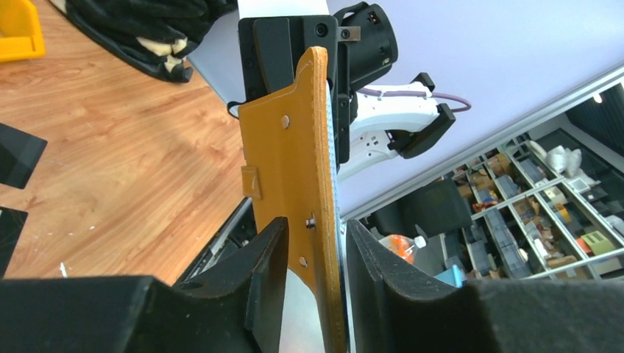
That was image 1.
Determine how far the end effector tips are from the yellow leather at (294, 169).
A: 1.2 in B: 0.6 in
A
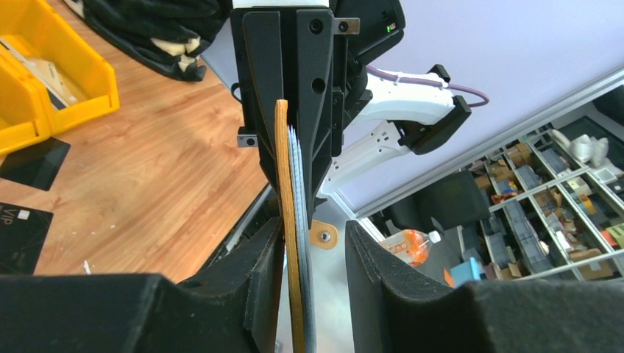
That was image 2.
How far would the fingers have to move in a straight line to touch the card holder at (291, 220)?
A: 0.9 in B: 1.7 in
A
